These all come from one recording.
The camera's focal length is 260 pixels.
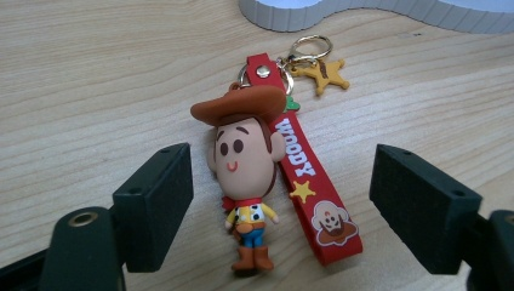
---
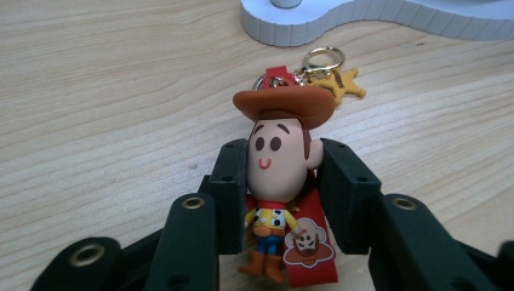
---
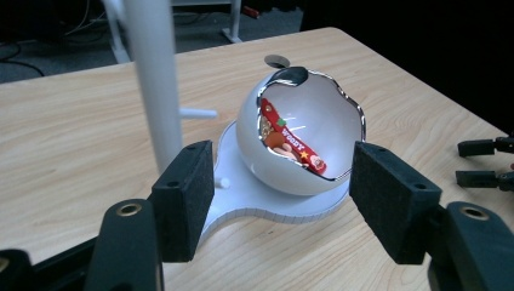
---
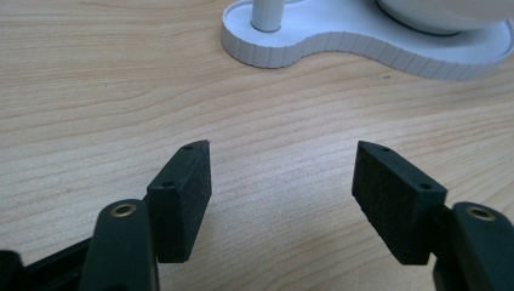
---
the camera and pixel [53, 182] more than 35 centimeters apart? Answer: No.
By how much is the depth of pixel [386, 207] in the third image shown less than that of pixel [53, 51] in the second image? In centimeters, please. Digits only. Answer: 14.3
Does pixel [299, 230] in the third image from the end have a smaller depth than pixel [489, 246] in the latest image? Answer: No.
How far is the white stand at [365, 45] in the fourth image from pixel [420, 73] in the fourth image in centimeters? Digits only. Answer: 6.2
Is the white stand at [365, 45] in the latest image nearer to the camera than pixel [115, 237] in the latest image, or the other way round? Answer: pixel [115, 237] in the latest image
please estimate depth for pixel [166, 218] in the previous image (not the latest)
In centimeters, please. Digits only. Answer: 7.3
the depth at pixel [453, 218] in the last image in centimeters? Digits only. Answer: 6.4
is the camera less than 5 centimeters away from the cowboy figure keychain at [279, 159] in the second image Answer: No.
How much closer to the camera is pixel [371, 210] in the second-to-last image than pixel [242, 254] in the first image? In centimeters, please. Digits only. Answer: 4.5
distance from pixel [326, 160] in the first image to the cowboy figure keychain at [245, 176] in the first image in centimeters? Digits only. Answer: 6.6
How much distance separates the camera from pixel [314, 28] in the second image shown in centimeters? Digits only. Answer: 23.5
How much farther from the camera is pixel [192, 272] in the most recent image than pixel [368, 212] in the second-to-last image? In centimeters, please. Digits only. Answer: 4.4
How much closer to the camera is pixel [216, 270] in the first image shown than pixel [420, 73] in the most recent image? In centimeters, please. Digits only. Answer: 12.3
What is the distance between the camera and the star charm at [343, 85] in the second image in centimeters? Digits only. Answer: 21.2
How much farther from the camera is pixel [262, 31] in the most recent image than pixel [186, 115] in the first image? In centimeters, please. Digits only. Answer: 4.0
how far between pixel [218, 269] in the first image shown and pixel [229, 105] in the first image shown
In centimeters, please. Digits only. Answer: 9.0
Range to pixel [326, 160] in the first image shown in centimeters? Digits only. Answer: 18.0
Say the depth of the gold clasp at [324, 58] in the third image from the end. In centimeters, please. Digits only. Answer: 23.2
